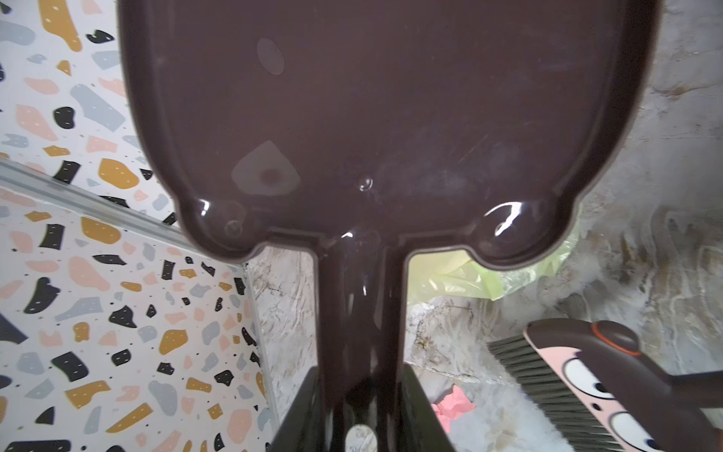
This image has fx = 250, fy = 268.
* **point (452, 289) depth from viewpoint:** 9.7 inches
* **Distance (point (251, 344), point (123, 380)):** 10.7 inches
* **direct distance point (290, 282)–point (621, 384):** 21.9 inches
